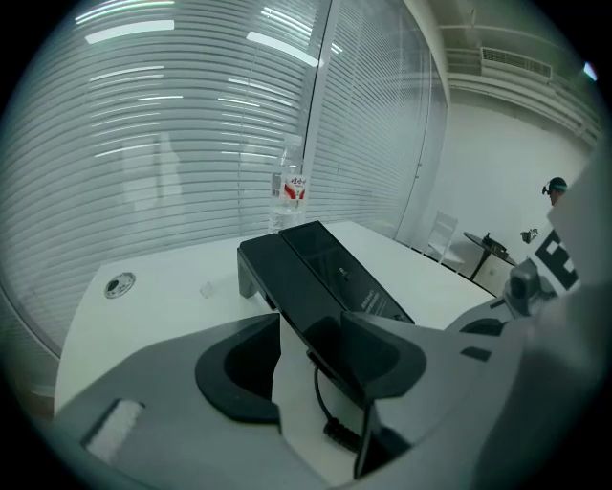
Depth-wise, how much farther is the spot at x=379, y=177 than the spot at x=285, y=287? Behind the spot at x=285, y=287, at a greater camera distance, sits the spot at x=379, y=177, by 52.2 cm.
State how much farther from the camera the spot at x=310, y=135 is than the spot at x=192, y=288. The camera's distance to the spot at x=310, y=135 is greater than its distance to the spot at x=192, y=288 by 13.4 cm.
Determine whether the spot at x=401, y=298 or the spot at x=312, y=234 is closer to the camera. Of the spot at x=401, y=298 and the spot at x=312, y=234, the camera is closer to the spot at x=312, y=234.
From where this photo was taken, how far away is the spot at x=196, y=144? The distance from the camera to the spot at x=196, y=144 is 21.9 cm.
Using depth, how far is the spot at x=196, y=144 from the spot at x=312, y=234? The vector from the spot at x=196, y=144 to the spot at x=312, y=234 has a length of 31.0 cm.
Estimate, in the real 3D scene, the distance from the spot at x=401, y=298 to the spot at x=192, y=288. The straight-line distance between the spot at x=401, y=298 and the spot at x=192, y=288 is 36.0 cm.
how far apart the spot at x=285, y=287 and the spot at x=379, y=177 A string stretched from the spot at x=285, y=287 to the spot at x=379, y=177 would measure 74.4 cm.
